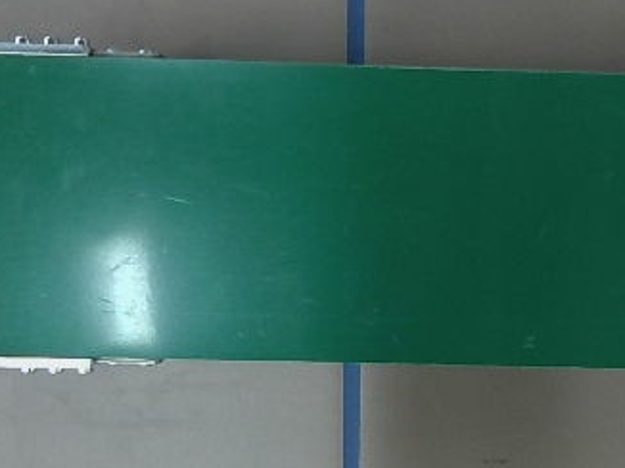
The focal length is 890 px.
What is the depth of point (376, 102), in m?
0.438
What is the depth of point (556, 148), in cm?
44.4
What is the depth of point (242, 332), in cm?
45.1
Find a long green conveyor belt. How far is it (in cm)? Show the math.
Pixel: (138, 208)
Edge pixels: (450, 361), (454, 70)
Span in pixels = sqrt((454 - 450)^2 + (361 - 70)^2) = 291 px
Real span ≈ 14.6 cm
Distance = focal length * real span / span in pixels = 890 * 14.6 / 291 = 44.7 cm
